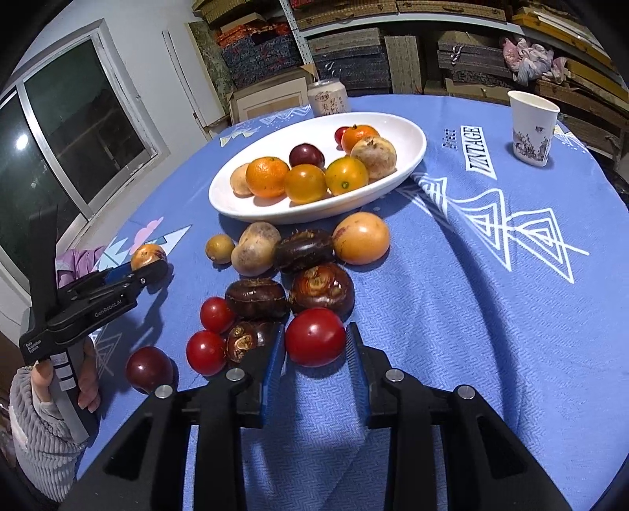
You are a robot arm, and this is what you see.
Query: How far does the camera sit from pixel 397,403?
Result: I'd estimate 66 millimetres.
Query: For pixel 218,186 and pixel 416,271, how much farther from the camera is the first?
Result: Approximately 114 millimetres.
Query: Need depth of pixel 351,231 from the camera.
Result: Approximately 159 millimetres.
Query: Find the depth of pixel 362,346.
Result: It's roughly 98 millimetres from the lens.
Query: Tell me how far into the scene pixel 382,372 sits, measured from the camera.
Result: Looks like 80 millimetres.
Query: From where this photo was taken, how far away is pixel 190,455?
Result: About 99 millimetres from the camera.
